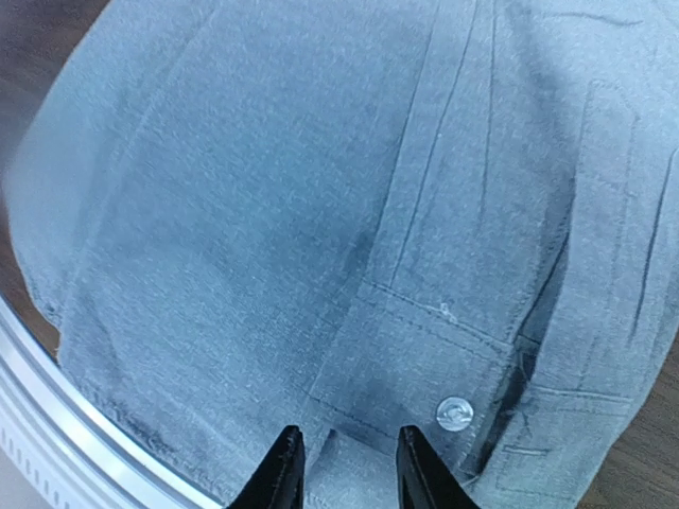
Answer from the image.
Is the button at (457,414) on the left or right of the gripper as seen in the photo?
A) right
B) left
A)

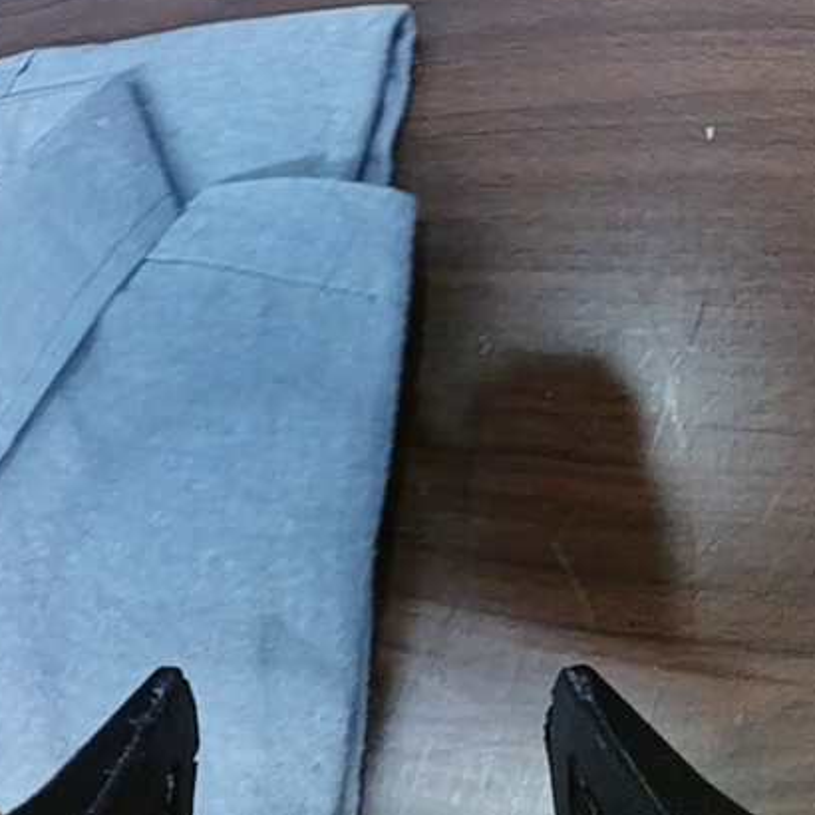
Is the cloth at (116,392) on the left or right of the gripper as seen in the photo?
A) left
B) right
A)

